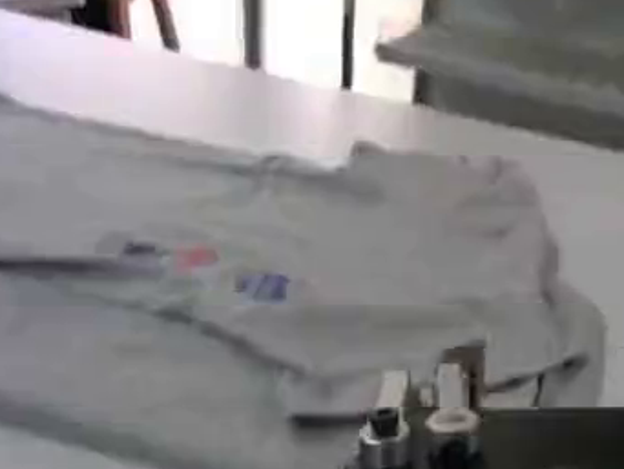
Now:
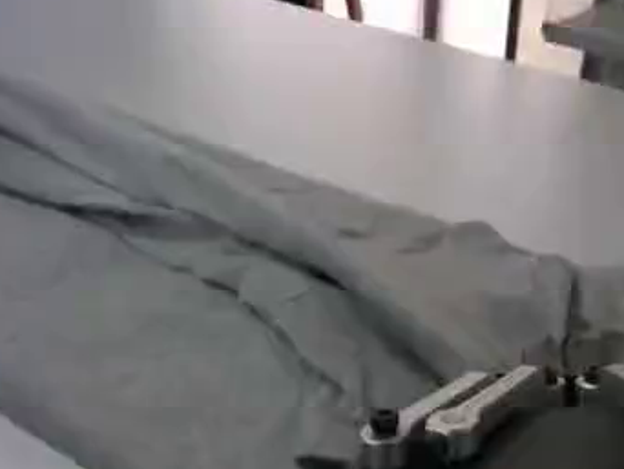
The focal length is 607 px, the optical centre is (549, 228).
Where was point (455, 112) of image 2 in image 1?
[314, 143]
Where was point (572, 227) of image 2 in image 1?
[428, 232]
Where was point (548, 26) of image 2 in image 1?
[380, 47]
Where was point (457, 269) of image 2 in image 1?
[345, 271]
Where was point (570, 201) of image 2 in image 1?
[424, 212]
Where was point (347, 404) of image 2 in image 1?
[287, 369]
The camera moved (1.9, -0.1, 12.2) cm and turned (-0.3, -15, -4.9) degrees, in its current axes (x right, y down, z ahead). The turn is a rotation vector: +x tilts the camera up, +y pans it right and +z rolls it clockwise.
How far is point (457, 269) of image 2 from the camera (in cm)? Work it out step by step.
In image 1: (345, 271)
Lens distortion: small
With the camera's turn undone = (345, 271) rotated by (0.3, 15, 4.9) degrees = (508, 256)
Parallax in x = 508 − 457 = 51 px
Pixels from centre = 508 − 549 = -41 px
Depth = (focal length × move right − pixels from centre × move ahead) ÷ parallax = (607 × 1.9 − (-41) × 12.2) ÷ 51 = (1153.3 − (-500.2)) ÷ 51 = 1653.5 ÷ 51 = 32.4 cm
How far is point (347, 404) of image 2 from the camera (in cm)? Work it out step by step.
In image 1: (287, 369)
Lens distortion: small
With the camera's turn undone = (287, 369) rotated by (0.3, 15, 4.9) degrees = (450, 341)
Parallax in x = 450 − 347 = 103 px
Pixels from centre = 450 − 549 = -99 px
Depth = (focal length × move right − pixels from centre × move ahead) ÷ parallax = (607 × 1.9 − (-99) × 12.2) ÷ 103 = (1153.3 − (-1207.8)) ÷ 103 = 2361.1 ÷ 103 = 22.9 cm
